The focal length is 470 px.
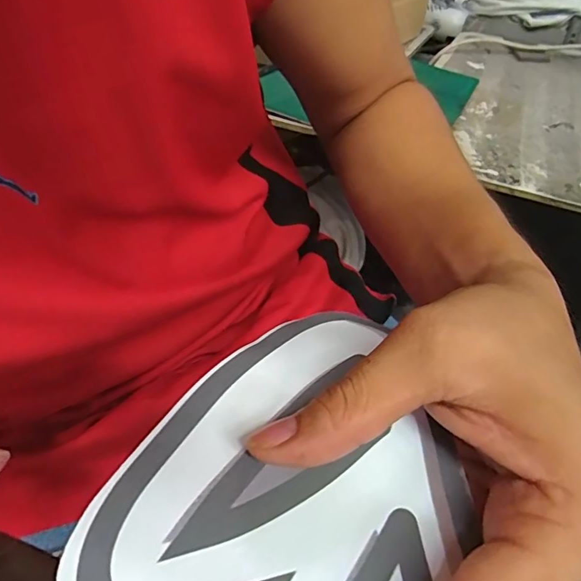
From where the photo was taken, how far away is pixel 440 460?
0.15 meters

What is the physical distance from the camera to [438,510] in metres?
0.14

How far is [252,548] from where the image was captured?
130 millimetres

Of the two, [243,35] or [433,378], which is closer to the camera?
[433,378]

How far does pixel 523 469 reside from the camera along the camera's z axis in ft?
0.39

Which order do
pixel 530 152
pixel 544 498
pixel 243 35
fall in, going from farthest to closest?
pixel 530 152 → pixel 243 35 → pixel 544 498

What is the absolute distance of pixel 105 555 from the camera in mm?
128

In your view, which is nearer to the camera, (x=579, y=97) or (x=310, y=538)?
(x=310, y=538)

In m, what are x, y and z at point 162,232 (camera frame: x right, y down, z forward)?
(-0.076, -0.035, 0.280)

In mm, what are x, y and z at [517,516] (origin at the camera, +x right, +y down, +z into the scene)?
(56, 56, 116)

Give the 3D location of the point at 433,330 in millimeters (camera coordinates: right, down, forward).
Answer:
(42, 12, 136)

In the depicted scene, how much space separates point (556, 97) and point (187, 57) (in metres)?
0.66

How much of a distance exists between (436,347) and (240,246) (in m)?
0.22

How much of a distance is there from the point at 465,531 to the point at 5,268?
8.91 inches

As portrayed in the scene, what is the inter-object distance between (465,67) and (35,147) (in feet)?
2.42

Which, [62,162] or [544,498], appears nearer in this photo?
[544,498]

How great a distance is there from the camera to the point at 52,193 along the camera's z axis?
0.709ft

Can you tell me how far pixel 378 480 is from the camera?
143mm

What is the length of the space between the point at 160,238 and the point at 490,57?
2.418ft

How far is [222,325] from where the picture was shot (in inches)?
13.73

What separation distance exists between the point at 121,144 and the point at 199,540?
16.4cm

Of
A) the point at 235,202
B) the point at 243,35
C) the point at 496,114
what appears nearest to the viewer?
the point at 243,35

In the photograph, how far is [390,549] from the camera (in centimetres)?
13.2
